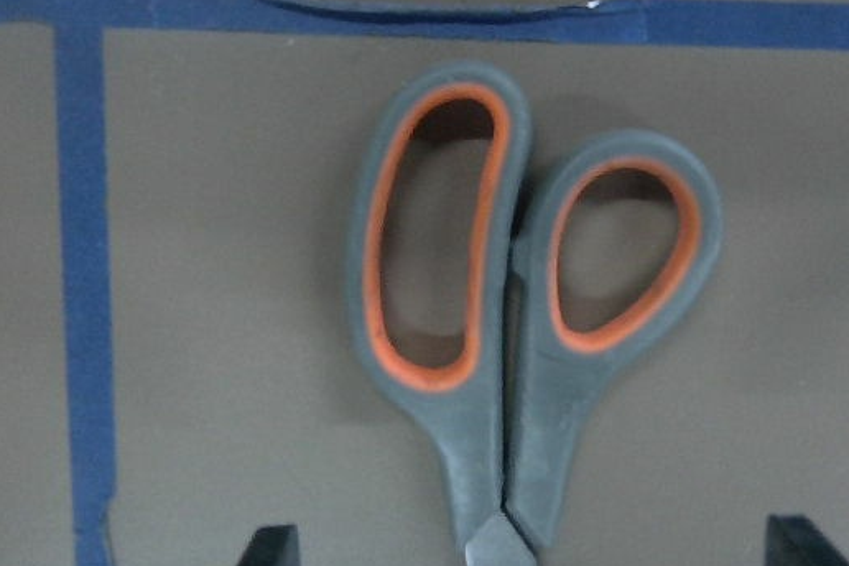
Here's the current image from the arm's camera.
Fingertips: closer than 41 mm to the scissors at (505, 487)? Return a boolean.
True

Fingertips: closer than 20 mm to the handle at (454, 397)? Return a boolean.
False

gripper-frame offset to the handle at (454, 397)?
Left 15 mm, up 27 mm, forward 10 mm

